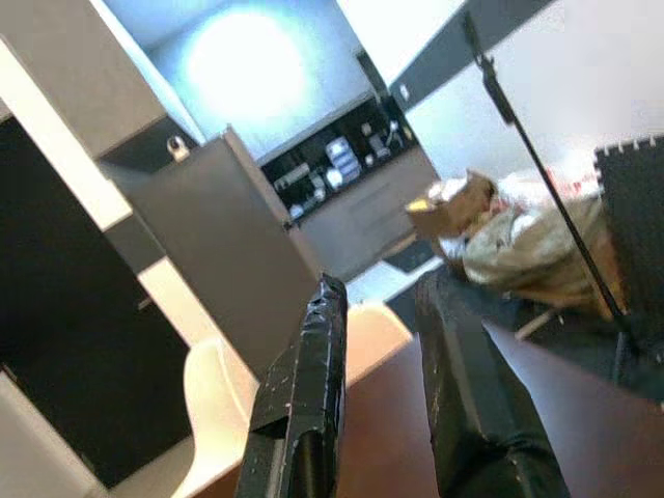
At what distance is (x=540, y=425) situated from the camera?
0.065m

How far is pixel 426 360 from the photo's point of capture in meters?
0.082

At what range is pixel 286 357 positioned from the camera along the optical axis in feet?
0.262

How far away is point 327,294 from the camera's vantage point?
0.095 metres

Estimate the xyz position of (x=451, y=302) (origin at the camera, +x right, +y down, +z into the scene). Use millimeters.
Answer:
(24, 11, 86)

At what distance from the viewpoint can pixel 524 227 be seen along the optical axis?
1.392 meters

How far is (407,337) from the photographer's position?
2.735ft

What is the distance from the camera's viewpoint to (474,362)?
72 millimetres

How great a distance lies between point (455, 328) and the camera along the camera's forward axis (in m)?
0.079

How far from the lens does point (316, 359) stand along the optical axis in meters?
0.074

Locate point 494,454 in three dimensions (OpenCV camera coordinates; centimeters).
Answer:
(2.3, 3.0, 6.1)

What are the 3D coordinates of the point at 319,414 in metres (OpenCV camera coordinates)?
(-0.002, 0.025, 0.064)
